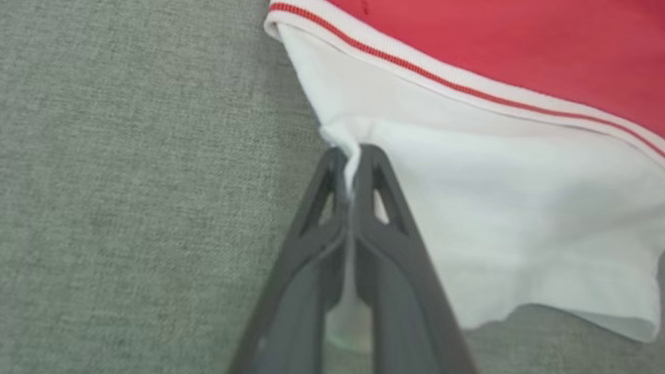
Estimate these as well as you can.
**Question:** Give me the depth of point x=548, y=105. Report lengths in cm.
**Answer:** ~17.6 centimetres

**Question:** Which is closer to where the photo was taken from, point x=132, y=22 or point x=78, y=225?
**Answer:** point x=78, y=225

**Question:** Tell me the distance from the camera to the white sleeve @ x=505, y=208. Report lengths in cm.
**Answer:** ~14.8 centimetres

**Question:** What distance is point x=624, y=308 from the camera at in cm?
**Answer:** ~14.9 centimetres

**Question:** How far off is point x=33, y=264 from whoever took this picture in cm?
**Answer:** ~12.5 centimetres

